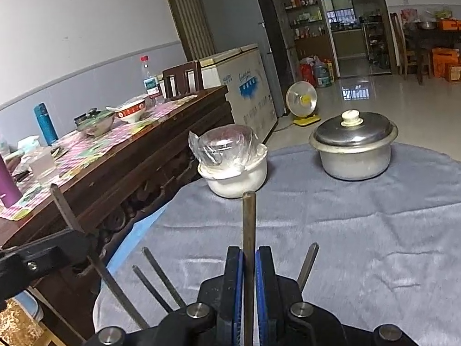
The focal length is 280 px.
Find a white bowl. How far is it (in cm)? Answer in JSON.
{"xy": [252, 178], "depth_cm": 67.6}
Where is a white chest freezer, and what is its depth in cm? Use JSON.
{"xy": [239, 67], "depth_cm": 214.5}
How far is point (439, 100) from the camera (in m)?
2.542
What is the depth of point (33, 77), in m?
1.202
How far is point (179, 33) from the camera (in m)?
2.487
